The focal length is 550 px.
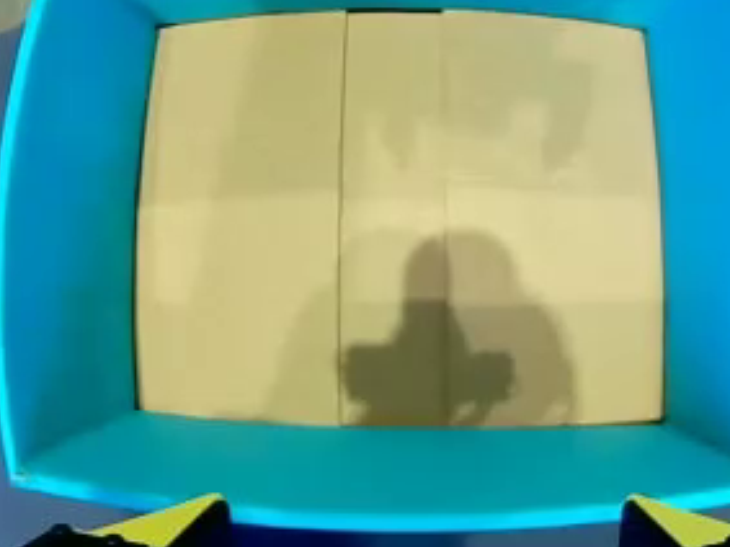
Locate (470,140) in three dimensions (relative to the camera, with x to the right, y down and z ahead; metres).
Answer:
(0.066, -0.086, 0.338)

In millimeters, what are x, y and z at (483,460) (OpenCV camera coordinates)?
(60, 96, 265)

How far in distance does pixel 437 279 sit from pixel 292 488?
0.530 ft

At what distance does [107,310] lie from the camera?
12.71 inches

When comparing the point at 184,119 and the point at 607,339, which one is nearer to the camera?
the point at 607,339

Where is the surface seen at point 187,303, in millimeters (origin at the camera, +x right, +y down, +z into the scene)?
(-119, 19, 352)

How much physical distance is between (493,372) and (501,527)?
0.464 ft

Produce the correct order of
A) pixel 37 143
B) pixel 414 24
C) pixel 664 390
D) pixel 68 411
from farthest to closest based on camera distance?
pixel 414 24, pixel 664 390, pixel 68 411, pixel 37 143

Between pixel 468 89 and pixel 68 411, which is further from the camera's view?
pixel 468 89

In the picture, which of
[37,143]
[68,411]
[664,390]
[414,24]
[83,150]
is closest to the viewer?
[37,143]

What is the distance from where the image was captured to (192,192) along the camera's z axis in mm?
355

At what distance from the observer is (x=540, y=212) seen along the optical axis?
332 mm

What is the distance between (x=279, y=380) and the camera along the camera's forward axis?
34.2 cm

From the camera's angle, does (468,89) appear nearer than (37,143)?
No

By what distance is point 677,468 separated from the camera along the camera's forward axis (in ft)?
0.723

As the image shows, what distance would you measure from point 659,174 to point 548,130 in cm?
8.3

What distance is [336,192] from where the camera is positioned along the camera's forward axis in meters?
0.345

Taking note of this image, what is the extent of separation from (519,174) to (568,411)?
0.155m

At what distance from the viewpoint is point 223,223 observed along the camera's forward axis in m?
0.352

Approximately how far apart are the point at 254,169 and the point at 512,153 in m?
0.168

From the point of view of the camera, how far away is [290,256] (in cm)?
34.6

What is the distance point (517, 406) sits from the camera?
0.326 meters

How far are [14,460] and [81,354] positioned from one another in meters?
0.084
